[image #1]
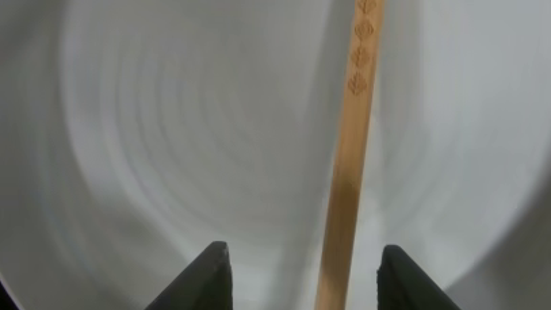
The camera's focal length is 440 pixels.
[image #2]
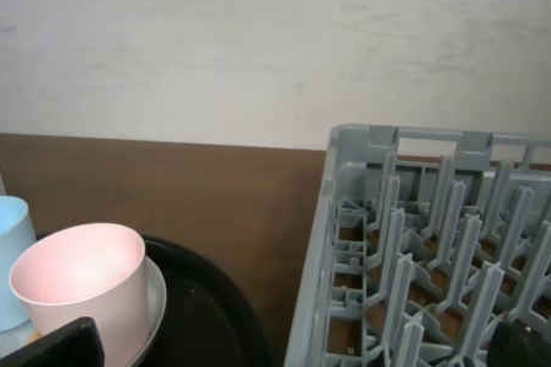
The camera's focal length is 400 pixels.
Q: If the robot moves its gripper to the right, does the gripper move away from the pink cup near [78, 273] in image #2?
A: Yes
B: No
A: A: Yes
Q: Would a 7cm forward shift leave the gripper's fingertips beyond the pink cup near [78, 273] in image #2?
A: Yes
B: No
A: B: No
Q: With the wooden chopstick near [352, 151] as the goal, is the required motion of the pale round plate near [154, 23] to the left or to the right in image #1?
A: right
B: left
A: A: right
